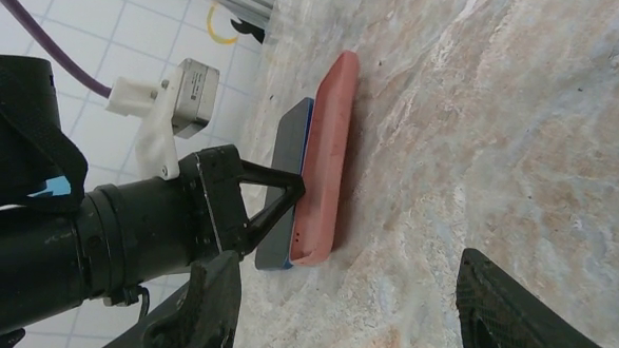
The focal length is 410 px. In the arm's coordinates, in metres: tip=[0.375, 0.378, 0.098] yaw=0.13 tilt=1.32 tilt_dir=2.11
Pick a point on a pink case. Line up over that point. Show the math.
Pink case: at (329, 129)
Where the gripper would land: (579, 315)
Offset right in the picture ≈ -0.127 m
Offset up in the picture ≈ 0.142 m
Picture right, in the arm's axes = (cos(yaw), sin(yaw)) = (cos(0.13), sin(0.13)) = (0.992, 0.130)
Picture up, in the arm's axes = (-sin(yaw), cos(yaw)) = (-0.130, 0.992)
Move = offset right × picture right + offset up × picture up = -0.127 × (0.992, 0.130) + 0.142 × (-0.130, 0.992) = (-0.144, 0.124) m
Target = tip + move = (0.375, 0.378) + (-0.144, 0.124) = (0.231, 0.502) m
Length of the move = √((-0.144)² + 0.124²) = 0.190 m
Lined up before the move (within 0.02 m)? 0.190 ≥ 0.02, so no
